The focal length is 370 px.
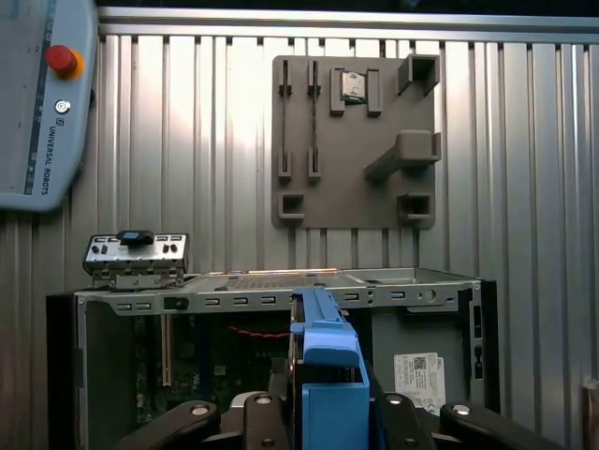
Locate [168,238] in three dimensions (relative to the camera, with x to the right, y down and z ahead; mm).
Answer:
(-120, 8, 337)

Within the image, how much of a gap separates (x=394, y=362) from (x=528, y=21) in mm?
482

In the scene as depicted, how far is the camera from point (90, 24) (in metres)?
0.430

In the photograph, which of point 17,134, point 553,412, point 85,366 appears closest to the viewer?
point 85,366

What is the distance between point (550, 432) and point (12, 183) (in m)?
0.731

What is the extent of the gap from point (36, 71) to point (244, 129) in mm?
249

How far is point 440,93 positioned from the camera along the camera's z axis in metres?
0.481

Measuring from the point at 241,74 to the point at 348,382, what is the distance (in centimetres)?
43.8

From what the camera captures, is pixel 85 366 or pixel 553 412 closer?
pixel 85 366

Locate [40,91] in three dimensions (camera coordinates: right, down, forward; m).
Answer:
(-0.302, -0.162, 0.427)

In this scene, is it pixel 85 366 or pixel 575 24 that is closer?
pixel 85 366

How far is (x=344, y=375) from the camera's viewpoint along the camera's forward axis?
120 millimetres

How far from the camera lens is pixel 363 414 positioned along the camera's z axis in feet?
0.370

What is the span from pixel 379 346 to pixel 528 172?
33.8 cm

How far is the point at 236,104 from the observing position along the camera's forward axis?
468mm

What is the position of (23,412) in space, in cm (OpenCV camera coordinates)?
(-33.6, 22.3, 44.7)

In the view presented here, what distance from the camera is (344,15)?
1.564ft

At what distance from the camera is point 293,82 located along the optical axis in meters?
0.463

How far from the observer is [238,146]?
466 millimetres

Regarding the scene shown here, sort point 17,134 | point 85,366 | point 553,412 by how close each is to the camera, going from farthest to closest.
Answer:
point 553,412
point 17,134
point 85,366

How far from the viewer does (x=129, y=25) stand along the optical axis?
1.522ft

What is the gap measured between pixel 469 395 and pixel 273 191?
0.298 metres
